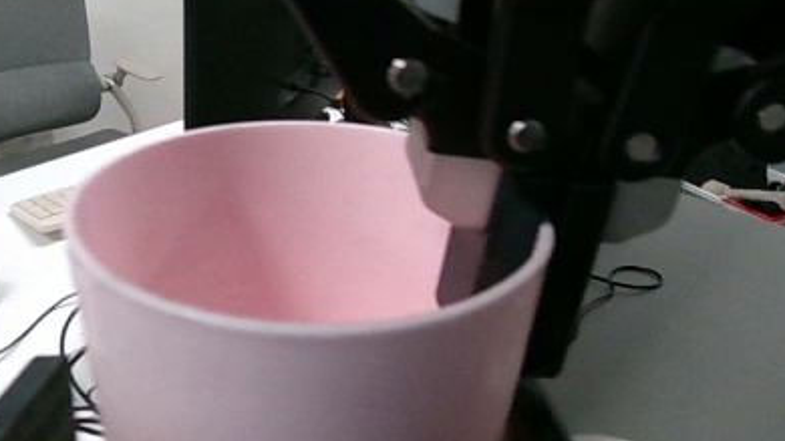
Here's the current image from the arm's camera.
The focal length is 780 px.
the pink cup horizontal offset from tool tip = Right: 8 mm
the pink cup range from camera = 90 mm
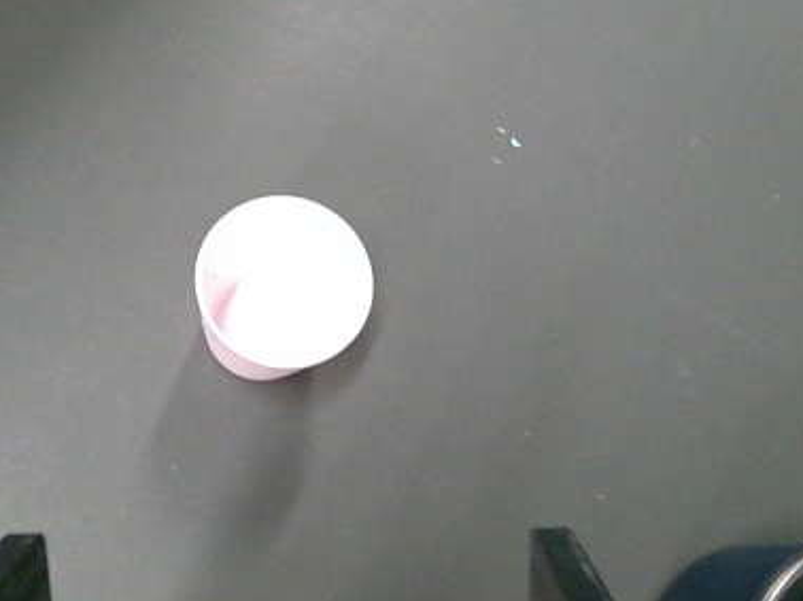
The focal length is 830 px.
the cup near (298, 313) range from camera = 424 mm
